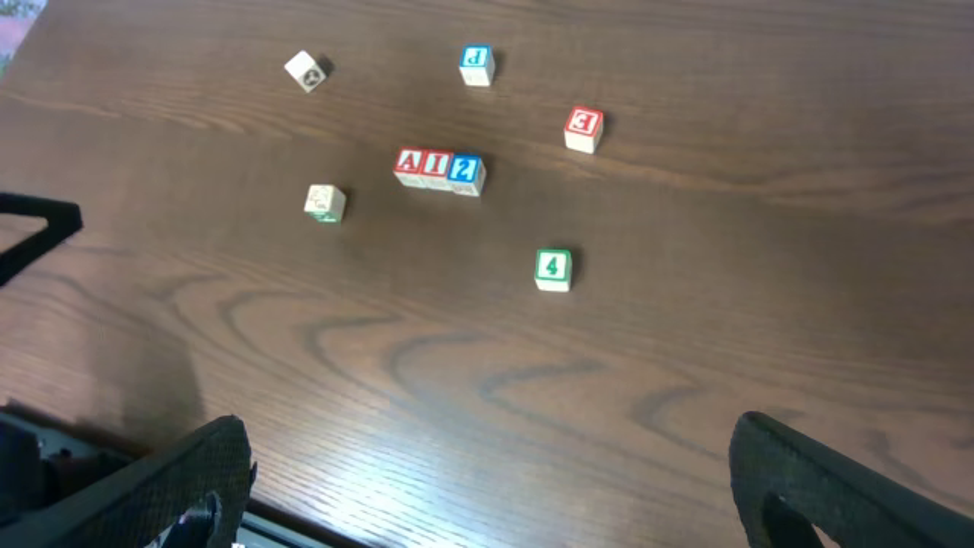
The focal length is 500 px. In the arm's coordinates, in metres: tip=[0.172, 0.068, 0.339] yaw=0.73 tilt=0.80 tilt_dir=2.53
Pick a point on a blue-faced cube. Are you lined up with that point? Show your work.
Blue-faced cube: at (467, 172)
Where the gripper would land, going straight down: (579, 451)
Gap right in the image ≈ -0.092 m
Gap up in the image ≈ 0.260 m
Image right, in the arm's axes = (cos(yaw), sin(yaw)) = (cos(0.73), sin(0.73)) = (0.745, 0.667)
Image up, in the arm's axes = (-sin(yaw), cos(yaw)) = (-0.667, 0.745)
Move = gap right * image right + gap up * image up = -0.092 * (0.745, 0.667) + 0.260 * (-0.667, 0.745) = (-0.242, 0.132) m
Target = tip + move = (0.172, 0.068) + (-0.242, 0.132) = (-0.070, 0.200) m
Length of the move = sqrt((-0.242)^2 + 0.132^2) = 0.276 m
Lined up (within 0.02 m)? 0.276 >= 0.02, so no
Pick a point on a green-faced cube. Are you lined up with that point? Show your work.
Green-faced cube: at (553, 268)
Where the gripper would land, going straight down: (579, 451)
Gap right in the image ≈ -0.013 m
Gap up in the image ≈ 0.154 m
Image right, in the arm's axes = (cos(yaw), sin(yaw)) = (cos(0.73), sin(0.73)) = (0.745, 0.667)
Image up, in the arm's axes = (-sin(yaw), cos(yaw)) = (-0.667, 0.745)
Move = gap right * image right + gap up * image up = -0.013 * (0.745, 0.667) + 0.154 * (-0.667, 0.745) = (-0.112, 0.106) m
Target = tip + move = (0.172, 0.068) + (-0.112, 0.106) = (0.060, 0.174) m
Length of the move = sqrt((-0.112)^2 + 0.106^2) = 0.154 m
Lined up (within 0.02 m)? 0.154 >= 0.02, so no
